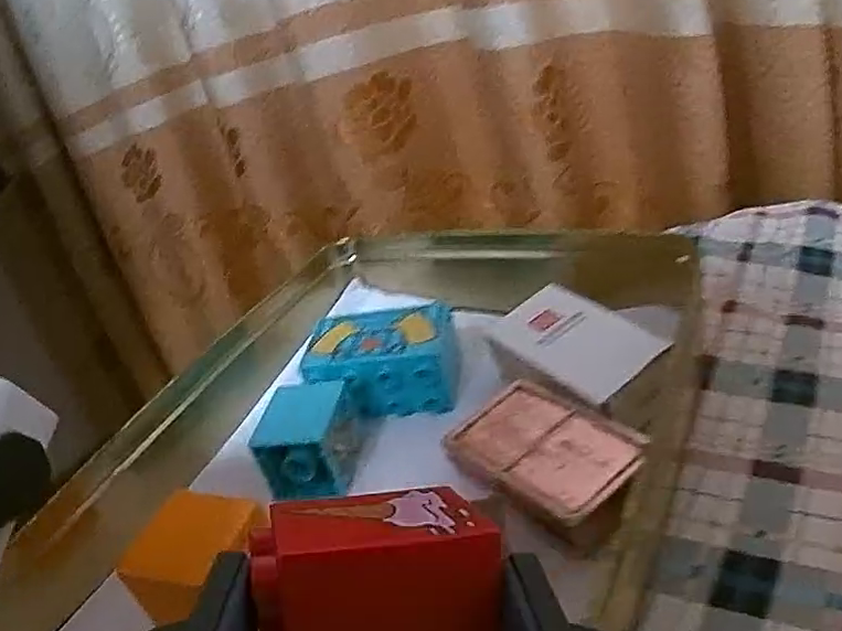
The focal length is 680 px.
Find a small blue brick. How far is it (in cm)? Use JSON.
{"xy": [305, 447], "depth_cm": 25.3}
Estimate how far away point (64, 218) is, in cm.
95.3
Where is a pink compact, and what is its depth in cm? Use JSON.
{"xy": [547, 458], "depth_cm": 21.9}
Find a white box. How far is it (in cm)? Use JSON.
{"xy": [581, 342], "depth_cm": 25.2}
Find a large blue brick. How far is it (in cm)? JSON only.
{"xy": [387, 353], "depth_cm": 27.9}
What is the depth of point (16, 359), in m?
1.194
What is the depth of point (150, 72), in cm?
74.6
